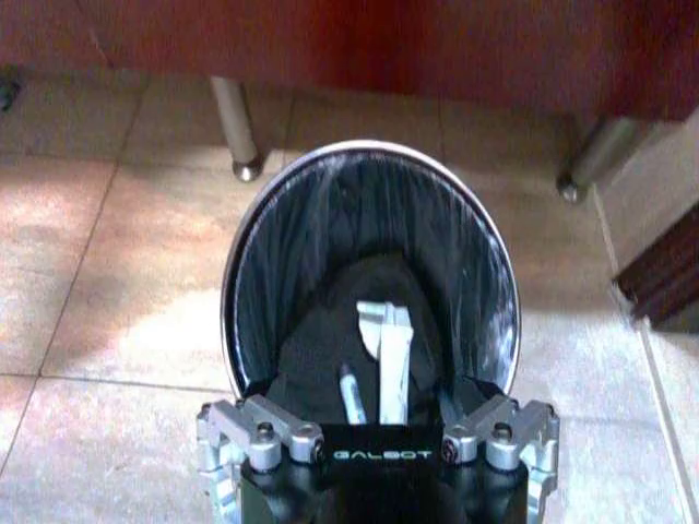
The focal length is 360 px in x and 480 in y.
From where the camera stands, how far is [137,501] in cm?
46.3

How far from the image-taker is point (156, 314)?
1.828ft

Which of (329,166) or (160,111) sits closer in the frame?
(329,166)

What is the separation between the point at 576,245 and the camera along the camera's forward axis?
62.6cm

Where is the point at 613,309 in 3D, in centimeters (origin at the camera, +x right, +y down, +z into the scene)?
(43.0, 4.9, 58.2)

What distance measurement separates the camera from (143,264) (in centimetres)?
58.6

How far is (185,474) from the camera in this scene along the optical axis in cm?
47.7

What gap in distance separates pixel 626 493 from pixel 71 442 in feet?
2.499

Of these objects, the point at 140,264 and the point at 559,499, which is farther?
the point at 140,264

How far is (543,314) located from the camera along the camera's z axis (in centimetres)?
57.4

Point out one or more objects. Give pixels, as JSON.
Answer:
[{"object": "round trash bin", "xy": [246, 272]}, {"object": "small tube", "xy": [350, 390]}]

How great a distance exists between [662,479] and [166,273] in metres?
0.770

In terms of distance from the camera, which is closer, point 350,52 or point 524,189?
point 350,52

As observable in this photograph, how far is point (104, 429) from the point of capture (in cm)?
49.4

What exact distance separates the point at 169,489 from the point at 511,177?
0.681 metres

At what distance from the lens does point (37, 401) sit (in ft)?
1.655

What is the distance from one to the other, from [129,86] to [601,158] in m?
0.900

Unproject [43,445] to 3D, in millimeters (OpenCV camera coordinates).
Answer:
(-423, 181, 484)
